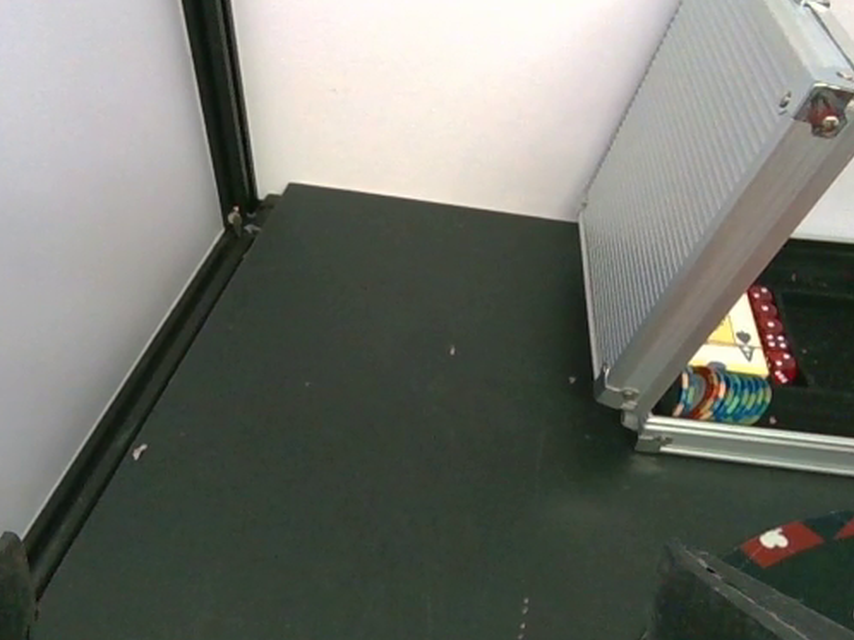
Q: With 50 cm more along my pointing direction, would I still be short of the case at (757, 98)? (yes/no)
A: No.
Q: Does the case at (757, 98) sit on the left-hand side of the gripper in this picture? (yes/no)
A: No.
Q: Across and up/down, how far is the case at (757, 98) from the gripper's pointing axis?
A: Right: 18.0 cm / up: 4.5 cm.
